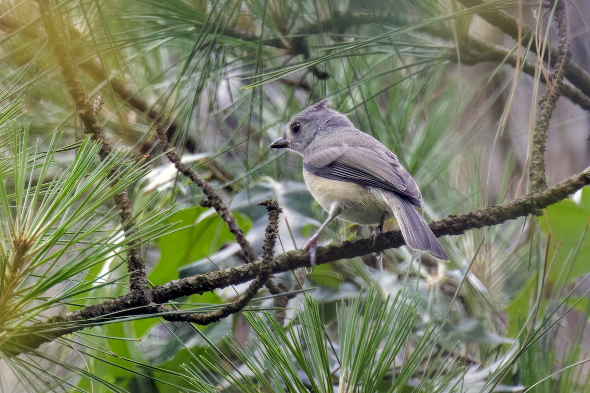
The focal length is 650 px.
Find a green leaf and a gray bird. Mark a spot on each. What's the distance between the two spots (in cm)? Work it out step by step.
Green leaf: pixel (191, 239), depth: about 44.5 cm
Gray bird: pixel (355, 177), depth: about 43.2 cm
Offset across the image: about 11.8 cm
Depth offset = 44.5 - 43.2 = 1.3 cm
Total distance = sqrt(offset across the image^2 + depth offset^2) = sqrt(11.8^2 + 1.3^2) = 11.9 cm
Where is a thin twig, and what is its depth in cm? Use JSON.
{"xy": [210, 195], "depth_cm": 38.9}
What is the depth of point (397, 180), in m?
0.406
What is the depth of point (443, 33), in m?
0.445
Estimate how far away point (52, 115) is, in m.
0.484
